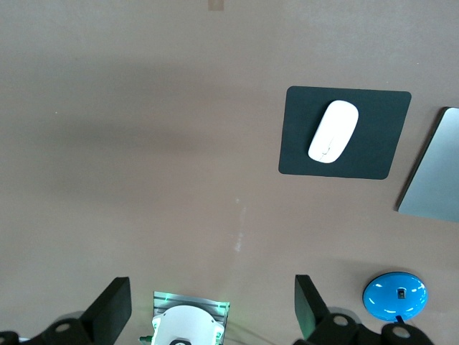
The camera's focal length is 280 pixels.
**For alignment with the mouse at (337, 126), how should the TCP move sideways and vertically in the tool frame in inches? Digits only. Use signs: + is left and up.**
(-7.4, 4.7)

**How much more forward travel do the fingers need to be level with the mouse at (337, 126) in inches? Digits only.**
12.4

